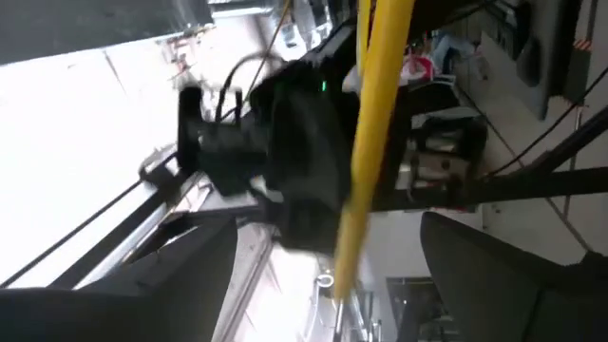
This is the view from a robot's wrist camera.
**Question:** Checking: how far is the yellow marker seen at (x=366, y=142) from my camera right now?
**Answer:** About 0.111 meters.

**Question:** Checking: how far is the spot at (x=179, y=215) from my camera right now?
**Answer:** About 0.762 meters.

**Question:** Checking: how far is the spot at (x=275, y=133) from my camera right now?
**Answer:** About 0.168 meters.

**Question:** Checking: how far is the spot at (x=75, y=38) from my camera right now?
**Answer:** About 1.563 meters.

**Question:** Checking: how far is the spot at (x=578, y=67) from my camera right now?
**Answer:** About 2.248 meters.

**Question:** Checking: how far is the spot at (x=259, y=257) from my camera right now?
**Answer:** About 3.413 meters.

